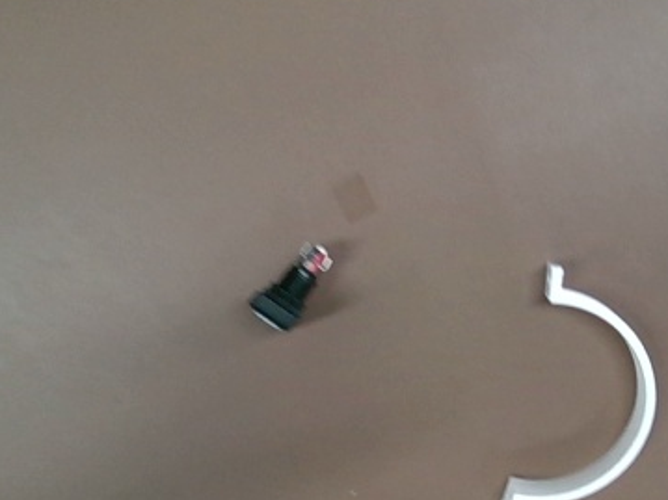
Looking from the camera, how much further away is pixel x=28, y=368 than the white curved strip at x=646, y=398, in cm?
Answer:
7.6
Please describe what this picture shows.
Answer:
The picture shows a plain brownish surface on which a small dark part with a red and metallic end lies near the middle, with a white curved piece at the lower right.
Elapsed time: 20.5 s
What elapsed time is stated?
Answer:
The stated elapsed time is 20.5 seconds.
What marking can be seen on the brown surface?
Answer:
A faint, slightly darker four-sided patch
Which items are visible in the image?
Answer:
A small black component and a white curved piece
